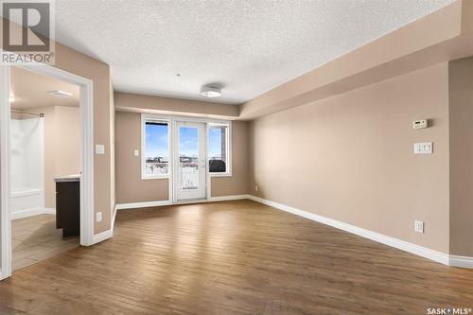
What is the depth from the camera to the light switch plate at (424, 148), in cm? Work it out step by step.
Edges: (413, 148), (432, 147)
Physical span across the line of sight ≈ 24.5 cm
Span in the image = √((432 − 413)² + (148 − 147)²) = 19 px
Focal length ≈ 230 px
Depth = focal length × physical span / span in the image = 230 × 24.5 / 19 = 296.6 cm
